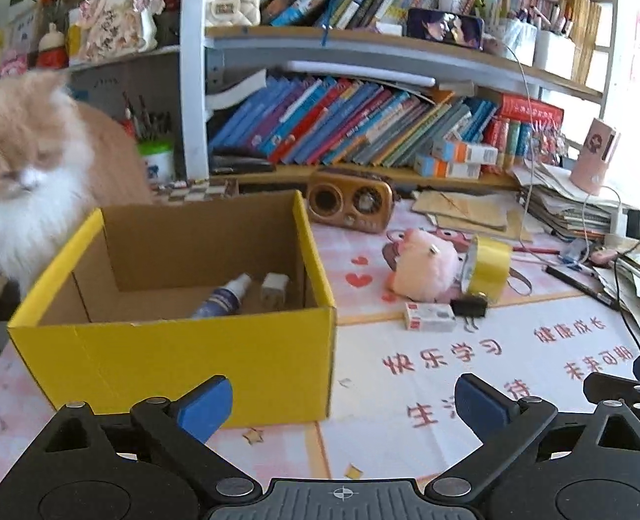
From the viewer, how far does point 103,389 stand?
0.23 meters

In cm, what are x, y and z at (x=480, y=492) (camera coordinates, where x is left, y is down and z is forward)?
(-2.8, 4.1, 5.2)

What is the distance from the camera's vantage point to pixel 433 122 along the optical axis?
0.75 m

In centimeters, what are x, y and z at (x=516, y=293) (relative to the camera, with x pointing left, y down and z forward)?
(-26.8, 4.3, 45.5)

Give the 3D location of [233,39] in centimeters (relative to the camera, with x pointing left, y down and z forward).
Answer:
(17.8, -43.9, 62.6)

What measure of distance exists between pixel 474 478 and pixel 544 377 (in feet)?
1.13

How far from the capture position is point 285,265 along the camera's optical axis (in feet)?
1.44

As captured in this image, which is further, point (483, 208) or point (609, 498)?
point (483, 208)

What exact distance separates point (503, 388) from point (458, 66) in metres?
0.81

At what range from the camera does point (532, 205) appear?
27.59 inches

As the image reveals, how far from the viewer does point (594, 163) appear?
0.60 meters

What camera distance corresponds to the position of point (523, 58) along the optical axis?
0.61 metres

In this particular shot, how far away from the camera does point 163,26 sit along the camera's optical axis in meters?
0.55

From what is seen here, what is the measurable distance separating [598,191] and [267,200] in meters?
0.69

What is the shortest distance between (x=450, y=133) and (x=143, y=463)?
84.4cm

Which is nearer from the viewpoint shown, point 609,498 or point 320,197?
point 609,498

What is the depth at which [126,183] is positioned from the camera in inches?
15.85

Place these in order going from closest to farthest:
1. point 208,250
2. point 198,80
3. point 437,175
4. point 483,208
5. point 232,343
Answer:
point 232,343
point 208,250
point 198,80
point 483,208
point 437,175

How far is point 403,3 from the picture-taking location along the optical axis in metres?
0.61

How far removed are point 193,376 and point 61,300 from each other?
157mm

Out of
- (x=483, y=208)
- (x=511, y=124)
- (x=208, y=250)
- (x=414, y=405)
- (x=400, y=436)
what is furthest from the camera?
(x=511, y=124)

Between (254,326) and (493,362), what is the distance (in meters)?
0.26

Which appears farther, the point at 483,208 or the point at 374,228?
the point at 483,208
